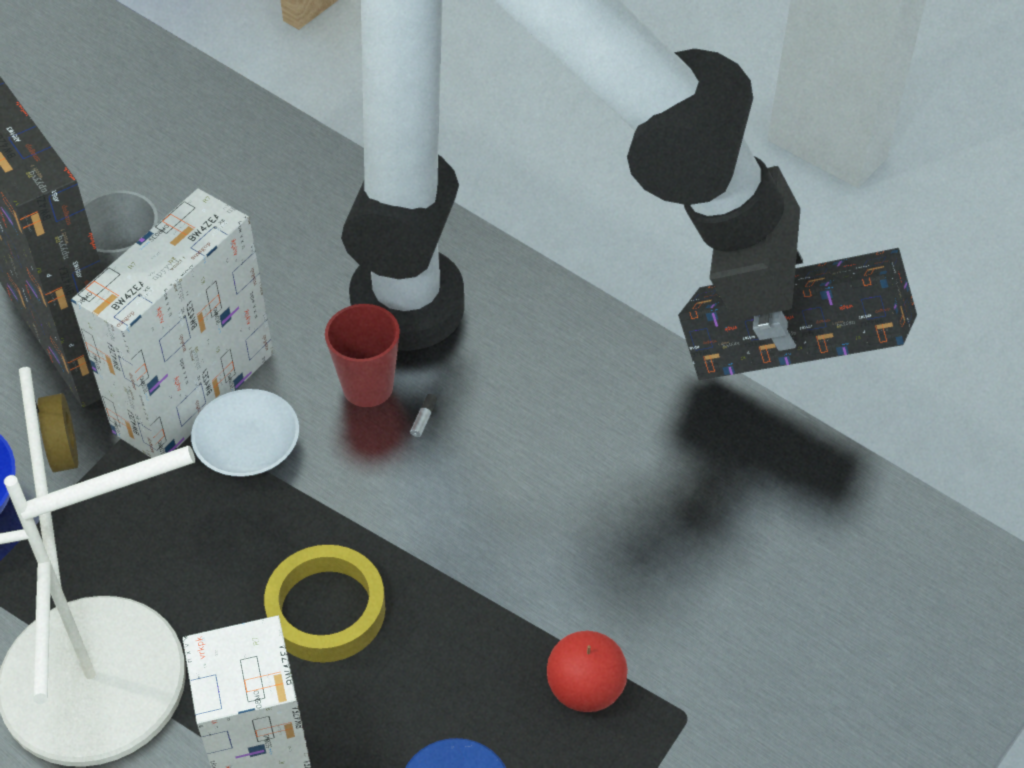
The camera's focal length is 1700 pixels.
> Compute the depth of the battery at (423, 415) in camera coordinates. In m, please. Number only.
1.55
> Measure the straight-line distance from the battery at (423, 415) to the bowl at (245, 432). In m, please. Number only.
0.16
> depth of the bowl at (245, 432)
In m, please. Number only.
1.55
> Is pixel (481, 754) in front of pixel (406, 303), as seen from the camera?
Yes
